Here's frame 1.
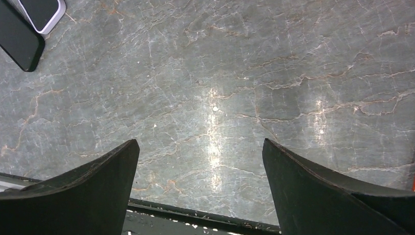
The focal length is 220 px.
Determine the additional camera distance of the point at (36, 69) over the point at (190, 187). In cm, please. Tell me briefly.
Estimated 8.4 cm.
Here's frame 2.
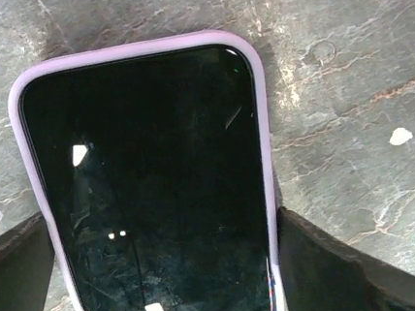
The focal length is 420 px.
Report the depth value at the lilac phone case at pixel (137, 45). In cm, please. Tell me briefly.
Depth: 12.1 cm.
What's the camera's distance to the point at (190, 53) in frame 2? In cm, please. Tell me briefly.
Maybe 12.1 cm.
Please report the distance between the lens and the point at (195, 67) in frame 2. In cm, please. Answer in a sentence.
Its depth is about 12.2 cm.
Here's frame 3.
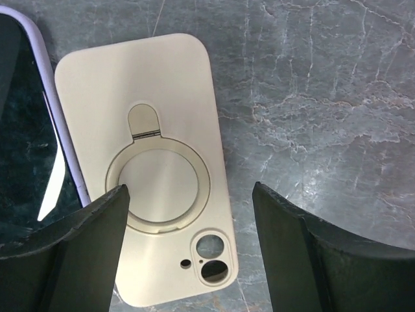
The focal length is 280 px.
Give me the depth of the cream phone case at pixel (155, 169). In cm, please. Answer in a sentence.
I'd say 14.8 cm.
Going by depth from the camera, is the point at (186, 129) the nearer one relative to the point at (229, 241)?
Yes.
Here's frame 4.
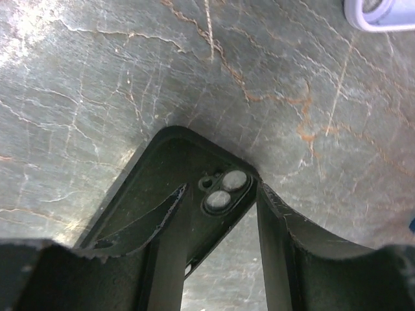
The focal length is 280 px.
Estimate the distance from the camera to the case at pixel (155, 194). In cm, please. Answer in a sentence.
It's roughly 17.2 cm from the lens.
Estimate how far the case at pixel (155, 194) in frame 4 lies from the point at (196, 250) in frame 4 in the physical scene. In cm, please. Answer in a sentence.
They're about 5.9 cm apart.
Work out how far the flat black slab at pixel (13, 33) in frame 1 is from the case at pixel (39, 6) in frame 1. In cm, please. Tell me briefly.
8.5 cm
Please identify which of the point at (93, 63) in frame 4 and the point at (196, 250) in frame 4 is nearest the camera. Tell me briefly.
The point at (93, 63) in frame 4.
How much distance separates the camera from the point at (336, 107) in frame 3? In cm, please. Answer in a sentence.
The depth is 16.6 cm.
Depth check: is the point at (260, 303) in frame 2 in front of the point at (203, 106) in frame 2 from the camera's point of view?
No.
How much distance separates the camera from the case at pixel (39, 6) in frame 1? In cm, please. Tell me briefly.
36.6 cm from the camera.
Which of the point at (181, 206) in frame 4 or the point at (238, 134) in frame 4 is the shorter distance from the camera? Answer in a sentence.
It looks like the point at (181, 206) in frame 4 is nearer.
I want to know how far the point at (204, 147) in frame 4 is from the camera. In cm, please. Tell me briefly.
16.1 cm or so.
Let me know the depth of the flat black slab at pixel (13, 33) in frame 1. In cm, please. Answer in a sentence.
The camera is 39.7 cm from the flat black slab at pixel (13, 33) in frame 1.
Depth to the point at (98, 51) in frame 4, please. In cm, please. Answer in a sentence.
The depth is 13.1 cm.
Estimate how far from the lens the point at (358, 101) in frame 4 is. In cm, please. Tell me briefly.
16.8 cm or so.
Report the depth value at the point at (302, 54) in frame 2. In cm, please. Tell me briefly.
13.4 cm, roughly.
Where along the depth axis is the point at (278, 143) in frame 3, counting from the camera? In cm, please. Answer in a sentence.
I'd say 16.7 cm.
